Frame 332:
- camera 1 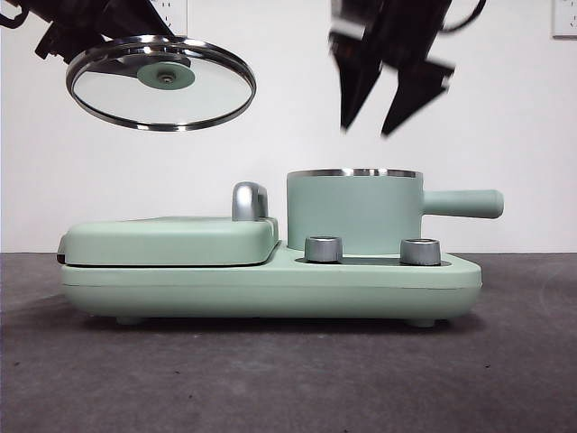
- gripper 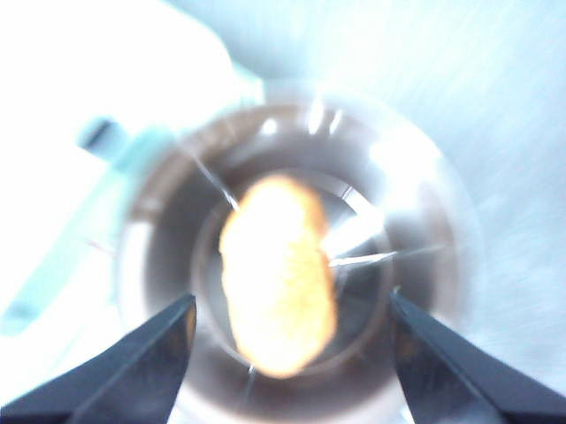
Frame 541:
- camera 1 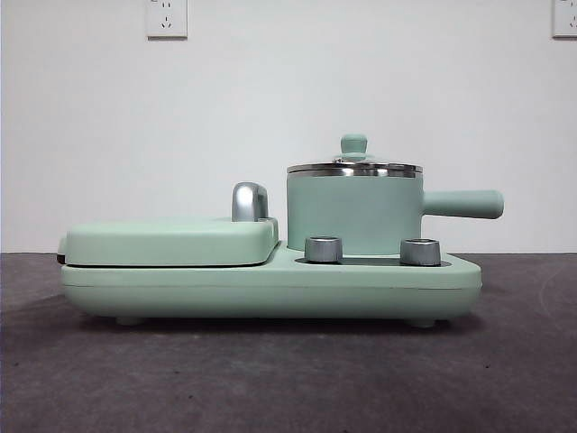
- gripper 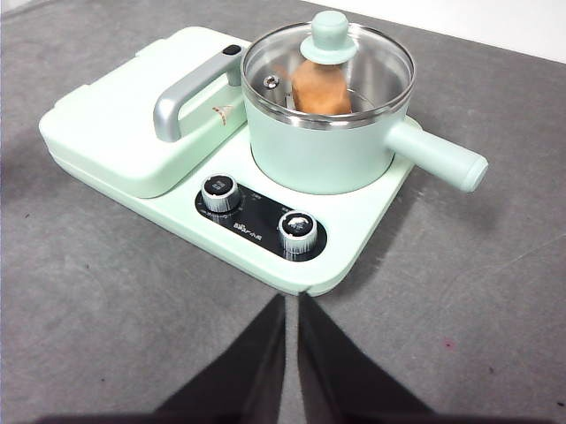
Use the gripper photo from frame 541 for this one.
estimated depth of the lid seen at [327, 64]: 344 mm
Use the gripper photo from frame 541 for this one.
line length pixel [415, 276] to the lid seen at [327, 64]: 213 mm
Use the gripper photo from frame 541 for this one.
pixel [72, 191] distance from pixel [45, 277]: 114 mm
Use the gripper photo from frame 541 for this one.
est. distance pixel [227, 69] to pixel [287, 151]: 124 mm
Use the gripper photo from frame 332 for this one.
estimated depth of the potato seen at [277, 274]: 170 mm
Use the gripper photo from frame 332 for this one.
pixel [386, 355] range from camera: 192 mm
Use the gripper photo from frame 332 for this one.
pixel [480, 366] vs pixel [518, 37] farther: Pixel [518, 37]
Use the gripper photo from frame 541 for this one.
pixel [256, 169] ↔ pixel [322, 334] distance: 324 mm
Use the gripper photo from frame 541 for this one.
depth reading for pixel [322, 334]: 93 mm
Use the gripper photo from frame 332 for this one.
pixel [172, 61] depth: 236 mm
